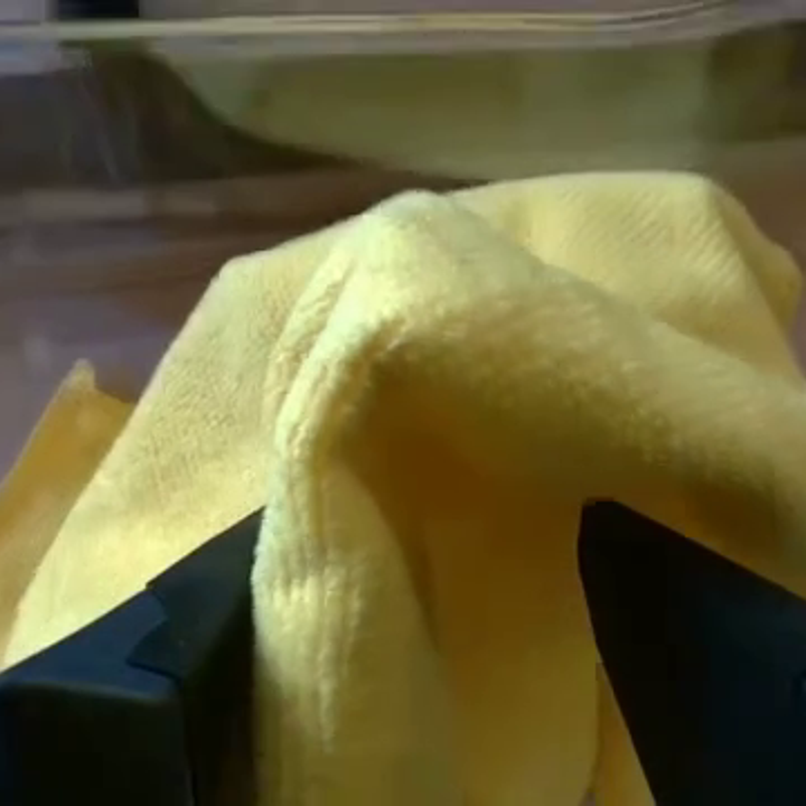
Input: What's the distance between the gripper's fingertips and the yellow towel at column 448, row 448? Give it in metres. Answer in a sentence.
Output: The Euclidean distance from the gripper fingertips to the yellow towel at column 448, row 448 is 0.020 metres.
